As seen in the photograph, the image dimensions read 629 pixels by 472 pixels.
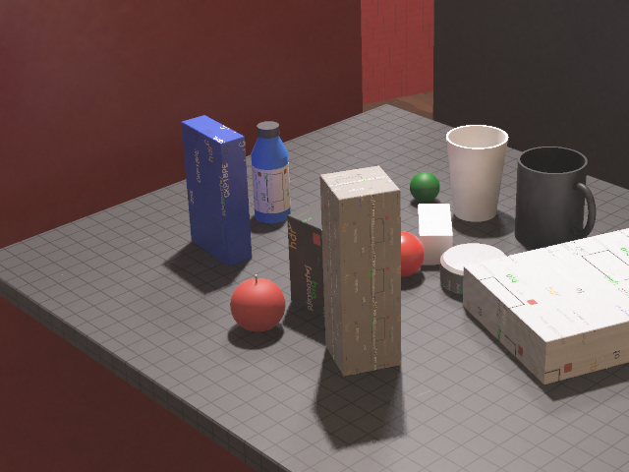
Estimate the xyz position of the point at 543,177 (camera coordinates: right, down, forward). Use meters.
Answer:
(0.293, -0.075, 1.687)

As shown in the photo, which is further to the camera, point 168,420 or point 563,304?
point 168,420

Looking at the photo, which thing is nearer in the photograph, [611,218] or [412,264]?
[412,264]

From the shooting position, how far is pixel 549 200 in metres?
1.70

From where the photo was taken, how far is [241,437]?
1385 mm

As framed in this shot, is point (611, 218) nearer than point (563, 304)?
No

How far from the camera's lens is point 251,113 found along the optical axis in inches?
83.36

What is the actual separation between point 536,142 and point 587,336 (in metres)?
0.77

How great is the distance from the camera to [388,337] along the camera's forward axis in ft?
4.84

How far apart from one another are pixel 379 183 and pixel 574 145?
2.549ft

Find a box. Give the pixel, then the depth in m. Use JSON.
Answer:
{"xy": [217, 189], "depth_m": 1.685}

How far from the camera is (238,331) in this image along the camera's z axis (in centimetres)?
157.5

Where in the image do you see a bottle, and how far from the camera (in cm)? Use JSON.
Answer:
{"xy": [270, 175], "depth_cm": 179.8}

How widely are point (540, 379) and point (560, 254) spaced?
0.675 ft

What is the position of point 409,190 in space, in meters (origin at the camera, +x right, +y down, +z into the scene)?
(0.137, -0.066, 1.913)

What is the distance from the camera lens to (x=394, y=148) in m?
2.05

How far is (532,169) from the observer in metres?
1.77

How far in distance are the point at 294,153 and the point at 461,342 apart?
1.971 feet

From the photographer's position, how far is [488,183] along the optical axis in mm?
1784
